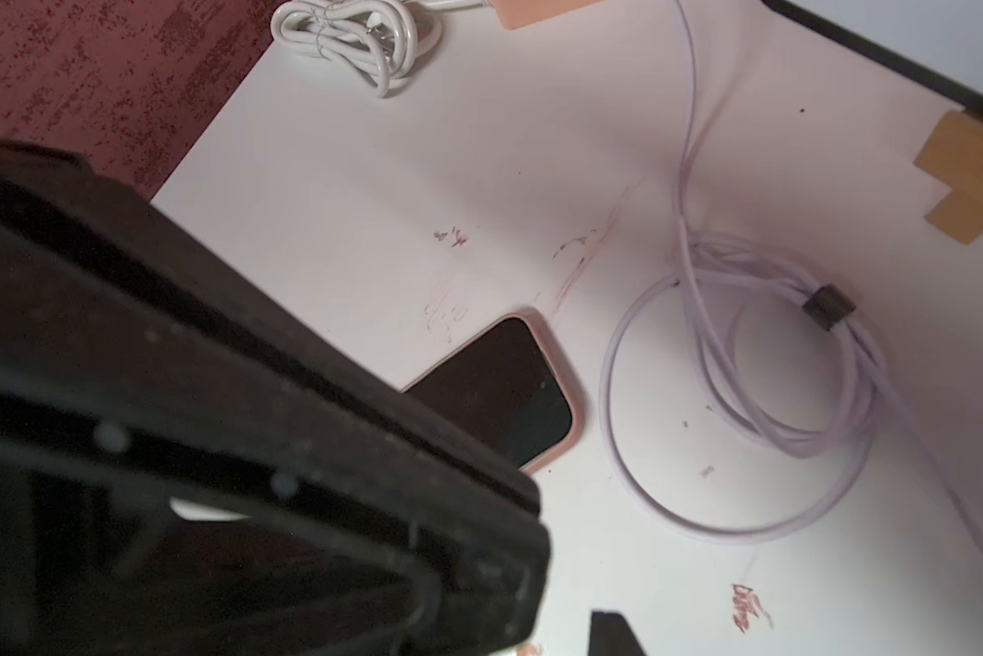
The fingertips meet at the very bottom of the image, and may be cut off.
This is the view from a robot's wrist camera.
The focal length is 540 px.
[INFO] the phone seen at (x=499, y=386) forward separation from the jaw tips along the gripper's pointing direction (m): 0.173
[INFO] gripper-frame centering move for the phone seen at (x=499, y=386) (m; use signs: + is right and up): [-0.012, -0.054]
